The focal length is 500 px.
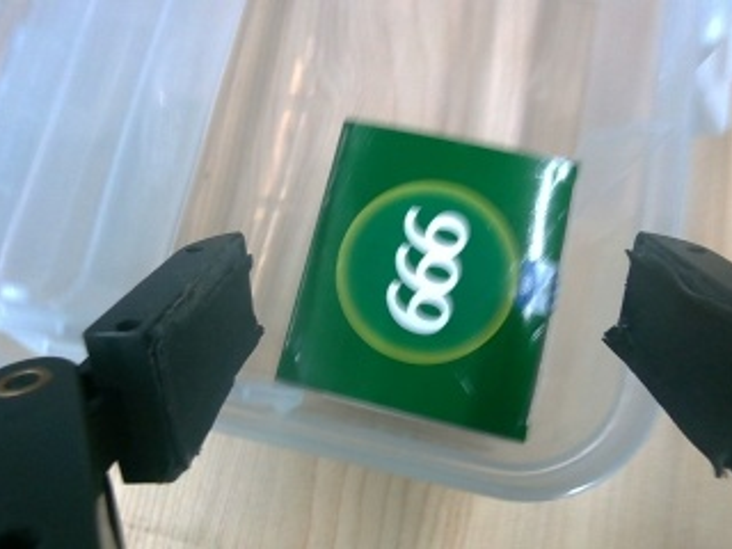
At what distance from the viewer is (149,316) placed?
0.075 m

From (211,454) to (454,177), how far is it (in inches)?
6.47

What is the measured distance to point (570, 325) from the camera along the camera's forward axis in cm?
21.6

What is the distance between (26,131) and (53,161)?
2.4 centimetres

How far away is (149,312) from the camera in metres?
0.077

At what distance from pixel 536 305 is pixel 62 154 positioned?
248 mm

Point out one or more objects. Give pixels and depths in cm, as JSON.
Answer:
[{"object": "green packet", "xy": [426, 291], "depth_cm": 14.9}]

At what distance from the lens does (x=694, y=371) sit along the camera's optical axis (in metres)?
0.079

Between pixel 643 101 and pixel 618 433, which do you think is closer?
pixel 618 433

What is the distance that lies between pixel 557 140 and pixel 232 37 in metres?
0.175

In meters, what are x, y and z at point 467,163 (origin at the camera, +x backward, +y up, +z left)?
(-0.153, 0.035, -0.032)

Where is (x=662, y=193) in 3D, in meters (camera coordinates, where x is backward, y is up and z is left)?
(-0.221, 0.038, -0.138)

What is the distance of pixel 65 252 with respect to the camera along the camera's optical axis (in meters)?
0.254

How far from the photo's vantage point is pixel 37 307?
0.823 ft

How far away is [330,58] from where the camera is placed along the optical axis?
10.03 inches

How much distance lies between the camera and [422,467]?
214 mm

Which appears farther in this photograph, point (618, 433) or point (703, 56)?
point (703, 56)

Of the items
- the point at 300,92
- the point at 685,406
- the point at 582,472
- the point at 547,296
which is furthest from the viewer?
the point at 300,92
